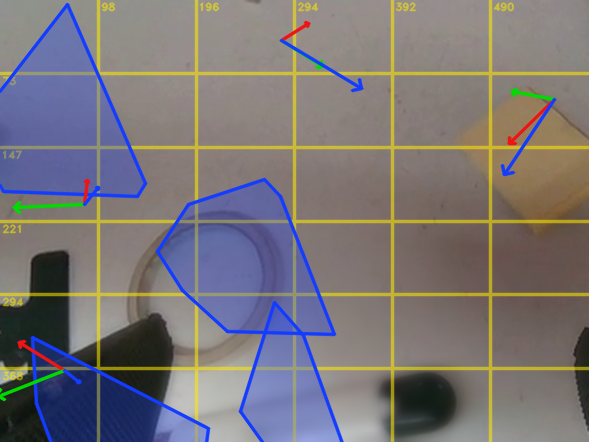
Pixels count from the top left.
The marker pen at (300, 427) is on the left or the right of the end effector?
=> left
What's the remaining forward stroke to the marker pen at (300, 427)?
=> roughly 2.1 in
